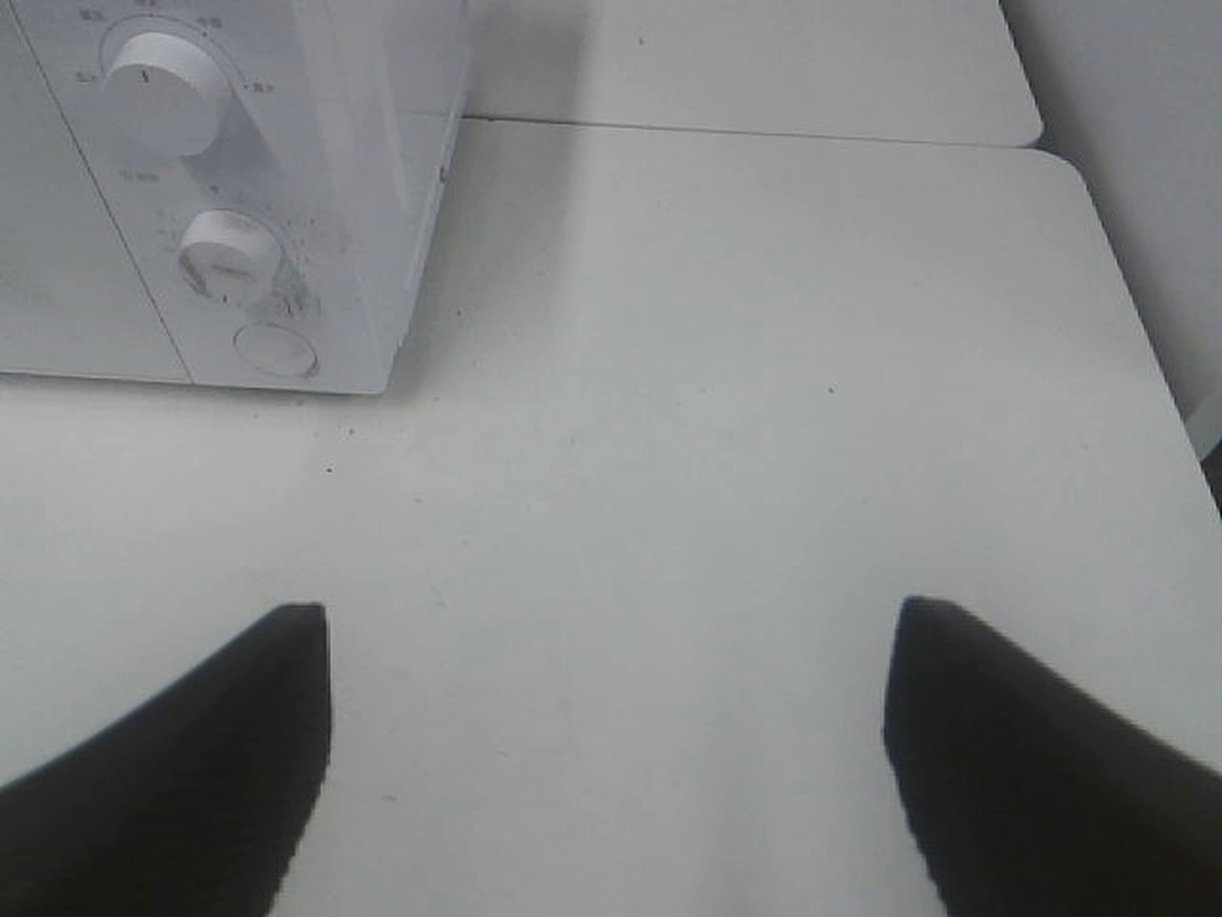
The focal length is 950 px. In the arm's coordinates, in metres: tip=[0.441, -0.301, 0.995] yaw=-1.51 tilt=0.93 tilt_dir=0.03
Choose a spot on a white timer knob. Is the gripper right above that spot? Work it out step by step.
White timer knob: pixel (231, 256)
Where the gripper would land: (566, 907)
Offset right in the image ~ -0.133 m
Offset up in the image ~ 0.214 m
Image right, in the arm's axes = (cos(yaw), sin(yaw)) = (cos(-1.51), sin(-1.51)) = (0.061, -0.998)
Image up, in the arm's axes = (-sin(yaw), cos(yaw)) = (0.998, 0.061)
Move = offset right * image right + offset up * image up = -0.133 * (0.061, -0.998) + 0.214 * (0.998, 0.061) = (0.205, 0.146) m
New position = tip + move = (0.441, -0.301) + (0.205, 0.146) = (0.646, -0.155) m
Distance to move = sqrt(0.205**2 + 0.146**2) = 0.252 m
Lined up (within 0.02 m)? 0.252 >= 0.02, so no
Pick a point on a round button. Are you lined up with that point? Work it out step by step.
Round button: pixel (167, 94)
Where the gripper would land: (566, 907)
Offset right in the image ~ -0.137 m
Offset up in the image ~ 0.221 m
Image right, in the arm's axes = (cos(yaw), sin(yaw)) = (cos(-1.51), sin(-1.51)) = (0.061, -0.998)
Image up, in the arm's axes = (-sin(yaw), cos(yaw)) = (0.998, 0.061)
Move = offset right * image right + offset up * image up = -0.137 * (0.061, -0.998) + 0.221 * (0.998, 0.061) = (0.212, 0.150) m
New position = tip + move = (0.441, -0.301) + (0.212, 0.150) = (0.653, -0.151) m
Distance to move = sqrt(0.212**2 + 0.150**2) = 0.260 m
Lined up (within 0.02 m)? 0.260 >= 0.02, so no
